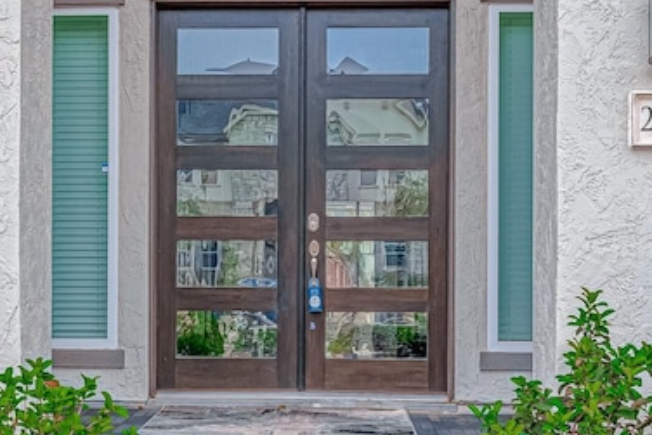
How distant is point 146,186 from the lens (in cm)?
550

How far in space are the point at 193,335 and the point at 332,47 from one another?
203 cm

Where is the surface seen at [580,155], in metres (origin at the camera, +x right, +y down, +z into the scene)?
(1.09, -0.27, 3.89)

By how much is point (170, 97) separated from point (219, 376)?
71.1 inches

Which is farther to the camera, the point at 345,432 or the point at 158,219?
the point at 158,219

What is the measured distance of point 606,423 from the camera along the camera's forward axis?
3338 mm

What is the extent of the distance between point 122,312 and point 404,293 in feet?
5.84

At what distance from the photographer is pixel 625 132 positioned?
389 centimetres

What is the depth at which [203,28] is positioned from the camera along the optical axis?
223 inches

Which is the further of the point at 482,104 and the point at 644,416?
the point at 482,104

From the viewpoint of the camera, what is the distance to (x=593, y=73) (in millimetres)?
3906

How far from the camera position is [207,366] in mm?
5652

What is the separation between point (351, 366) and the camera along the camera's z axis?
564cm

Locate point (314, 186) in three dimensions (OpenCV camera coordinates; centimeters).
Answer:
(-7, -20, 563)

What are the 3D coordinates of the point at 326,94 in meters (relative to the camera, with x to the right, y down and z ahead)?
(0.00, -0.78, 5.64)

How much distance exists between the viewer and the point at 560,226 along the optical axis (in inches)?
153

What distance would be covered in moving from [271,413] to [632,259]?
2.31 metres

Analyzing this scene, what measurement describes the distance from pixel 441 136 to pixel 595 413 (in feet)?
8.88

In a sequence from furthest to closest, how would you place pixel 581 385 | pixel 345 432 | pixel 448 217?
pixel 448 217, pixel 345 432, pixel 581 385

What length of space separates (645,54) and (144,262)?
3121 millimetres

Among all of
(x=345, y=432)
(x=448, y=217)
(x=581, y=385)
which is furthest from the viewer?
(x=448, y=217)

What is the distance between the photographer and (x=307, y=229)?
5.63 meters

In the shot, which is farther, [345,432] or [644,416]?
[345,432]
